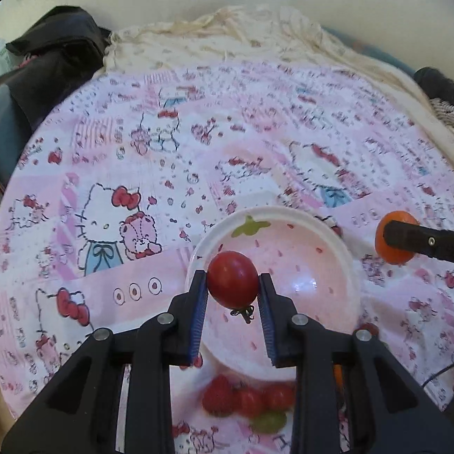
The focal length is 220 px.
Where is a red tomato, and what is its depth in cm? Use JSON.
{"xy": [232, 280], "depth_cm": 10.6}
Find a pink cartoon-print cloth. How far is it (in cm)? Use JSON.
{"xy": [125, 174], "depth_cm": 27.6}
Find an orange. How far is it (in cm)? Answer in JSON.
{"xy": [402, 258], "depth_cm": 12.0}
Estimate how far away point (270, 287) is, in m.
0.103
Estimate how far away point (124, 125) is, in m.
0.332
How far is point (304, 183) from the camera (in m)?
0.296
